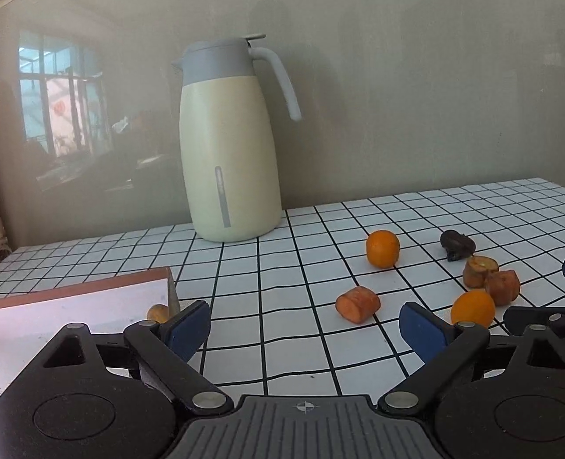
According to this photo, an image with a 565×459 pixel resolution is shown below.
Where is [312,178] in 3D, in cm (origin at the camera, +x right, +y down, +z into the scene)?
(5.1, -8.8, 56.1)

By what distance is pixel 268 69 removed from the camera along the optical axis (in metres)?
0.460

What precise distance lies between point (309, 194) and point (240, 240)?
7.07 inches

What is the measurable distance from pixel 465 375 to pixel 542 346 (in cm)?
2.8

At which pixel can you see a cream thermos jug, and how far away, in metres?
[229, 142], 0.398 metres

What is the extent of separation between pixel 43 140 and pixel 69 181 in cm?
10.3

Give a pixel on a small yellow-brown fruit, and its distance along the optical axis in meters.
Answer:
[157,312], 0.254 meters

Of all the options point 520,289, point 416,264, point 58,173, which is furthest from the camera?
point 58,173

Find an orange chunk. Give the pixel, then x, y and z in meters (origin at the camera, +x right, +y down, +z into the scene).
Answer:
(358, 304), at (0.058, 0.058, 0.243)

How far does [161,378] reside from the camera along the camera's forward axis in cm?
6.9

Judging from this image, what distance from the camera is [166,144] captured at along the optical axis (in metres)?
0.525

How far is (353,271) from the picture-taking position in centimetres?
33.5

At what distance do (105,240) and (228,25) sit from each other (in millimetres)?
416

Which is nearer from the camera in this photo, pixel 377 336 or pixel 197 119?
pixel 377 336

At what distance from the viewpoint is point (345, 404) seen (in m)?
0.060

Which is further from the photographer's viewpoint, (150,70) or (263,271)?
(150,70)

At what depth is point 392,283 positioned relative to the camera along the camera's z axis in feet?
0.990

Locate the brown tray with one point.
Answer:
(65,297)

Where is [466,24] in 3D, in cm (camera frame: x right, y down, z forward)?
(34.9, -40.1, 47.2)

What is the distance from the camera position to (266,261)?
383mm

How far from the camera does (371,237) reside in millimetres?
325
